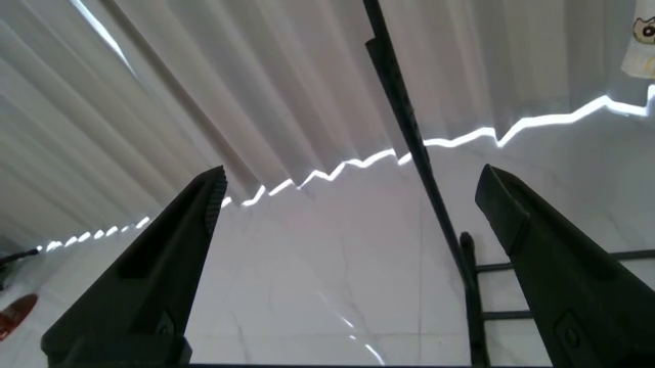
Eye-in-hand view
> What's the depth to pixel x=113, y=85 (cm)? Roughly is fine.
approx. 144 centimetres
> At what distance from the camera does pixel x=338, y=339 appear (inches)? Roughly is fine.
approx. 40 inches
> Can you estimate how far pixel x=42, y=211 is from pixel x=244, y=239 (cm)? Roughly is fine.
approx. 162 centimetres
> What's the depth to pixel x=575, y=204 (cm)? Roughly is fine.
approx. 94 centimetres
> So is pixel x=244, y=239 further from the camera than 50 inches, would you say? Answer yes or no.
yes
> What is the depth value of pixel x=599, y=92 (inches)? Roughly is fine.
approx. 45 inches
